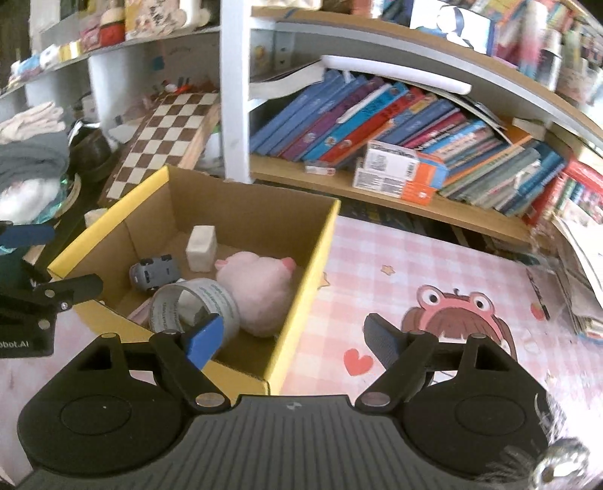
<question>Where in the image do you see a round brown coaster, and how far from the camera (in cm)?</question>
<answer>The camera can't see the round brown coaster from here.</answer>
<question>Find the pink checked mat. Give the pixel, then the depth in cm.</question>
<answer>[415, 271], 40cm</answer>
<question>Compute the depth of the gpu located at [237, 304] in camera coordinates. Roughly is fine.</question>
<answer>I can't spot any gpu.</answer>
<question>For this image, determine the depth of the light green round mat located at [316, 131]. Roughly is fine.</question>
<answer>No light green round mat in view, so I can't say.</answer>
